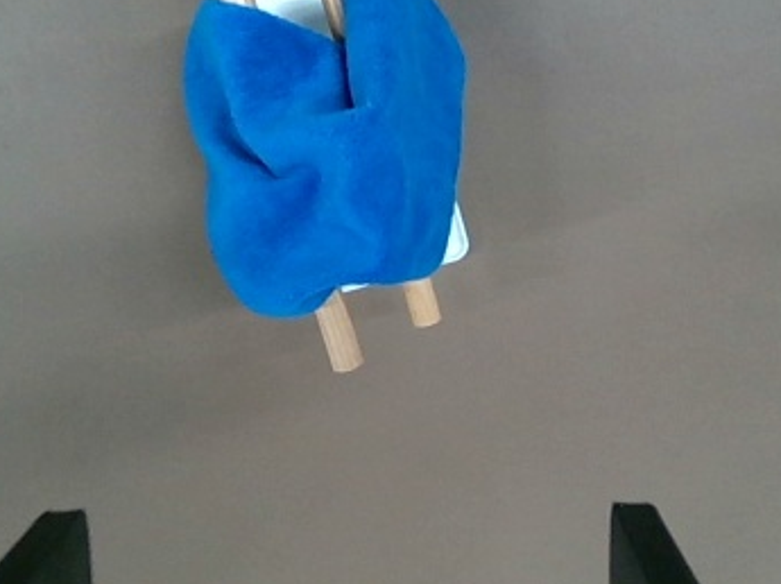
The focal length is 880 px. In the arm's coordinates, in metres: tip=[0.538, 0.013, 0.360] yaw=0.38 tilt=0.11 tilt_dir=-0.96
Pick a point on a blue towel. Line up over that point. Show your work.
Blue towel: pixel (329, 141)
Spot straight below the gripper: (372, 256)
Error right in the image ≈ -0.016 m
Error up in the image ≈ 0.047 m
Image right, in the arm's axes = (cos(yaw), sin(yaw)) = (cos(0.38), sin(0.38)) = (0.929, 0.371)
Image up, in the arm's axes = (-sin(yaw), cos(yaw)) = (-0.371, 0.929)
Move = error right * image right + error up * image up = -0.016 * (0.929, 0.371) + 0.047 * (-0.371, 0.929) = (-0.032, 0.038) m
Goal = tip + move = (0.538, 0.013) + (-0.032, 0.038) = (0.506, 0.051) m
Length of the move = sqrt((-0.032)^2 + 0.038^2) = 0.050 m
Lined up before moving (within 0.02 m)? 0.050 >= 0.02, so no
